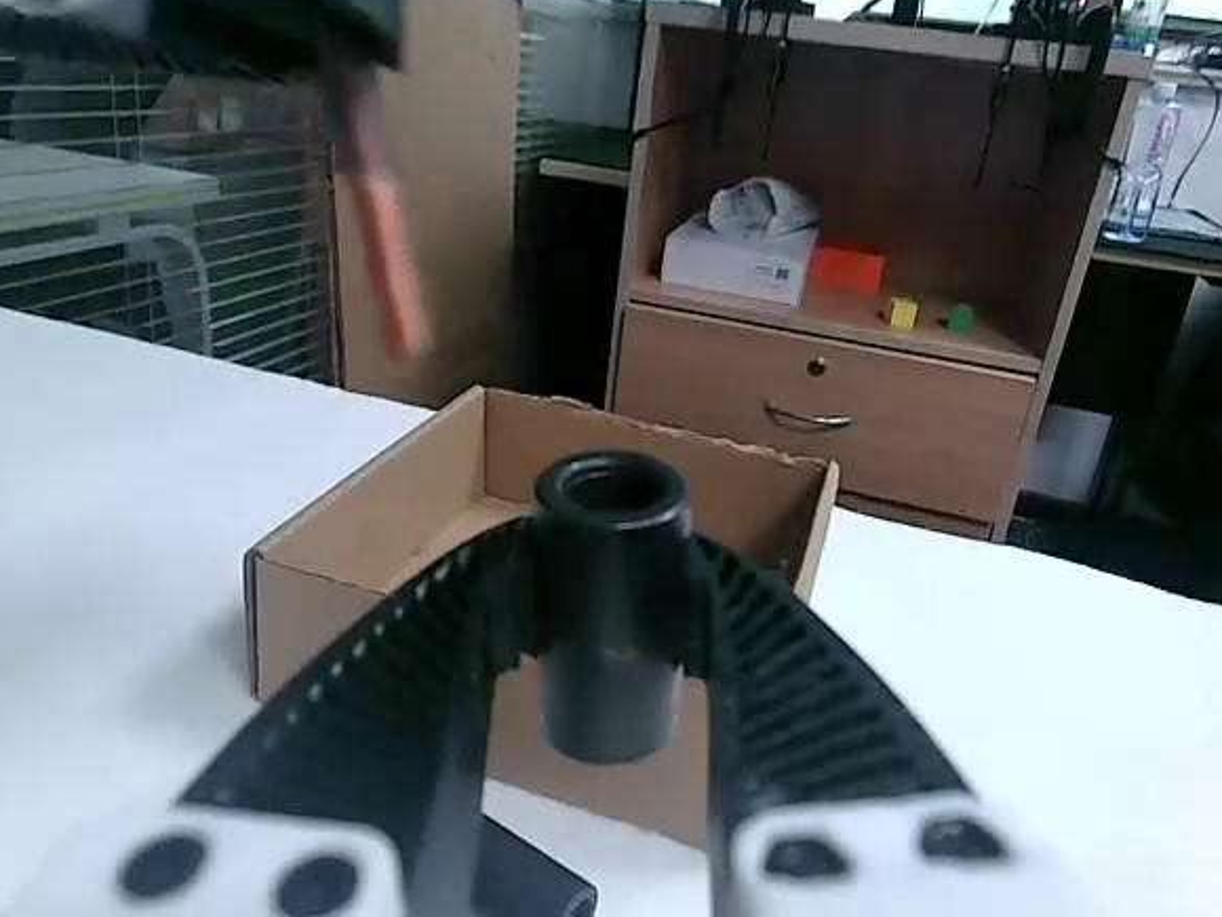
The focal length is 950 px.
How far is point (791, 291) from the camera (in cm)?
122.9
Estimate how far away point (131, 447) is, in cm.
43.3
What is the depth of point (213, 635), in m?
0.31
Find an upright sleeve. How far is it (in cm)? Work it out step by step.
Pixel: (609, 631)
Opposite edges: (614, 764), (618, 450)
Apparent size = √((618 − 614)² + (764 − 450)²) = 314 px
Physical size ≈ 4.1 cm
Depth = focal length × physical size ÷ apparent size = 950 × 4.1 ÷ 314 = 12.4 cm
